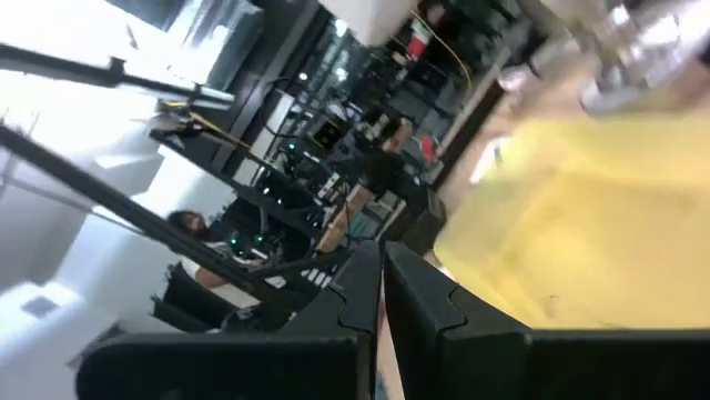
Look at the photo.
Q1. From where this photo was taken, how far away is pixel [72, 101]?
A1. 295 cm

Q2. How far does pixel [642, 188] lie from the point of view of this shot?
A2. 29 cm

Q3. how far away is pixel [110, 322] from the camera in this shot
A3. 402 cm

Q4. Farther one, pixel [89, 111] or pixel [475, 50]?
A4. pixel [475, 50]

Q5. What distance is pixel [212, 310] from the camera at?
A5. 380 cm

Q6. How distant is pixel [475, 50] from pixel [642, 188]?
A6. 481 cm

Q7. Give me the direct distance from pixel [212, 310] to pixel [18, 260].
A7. 186 cm

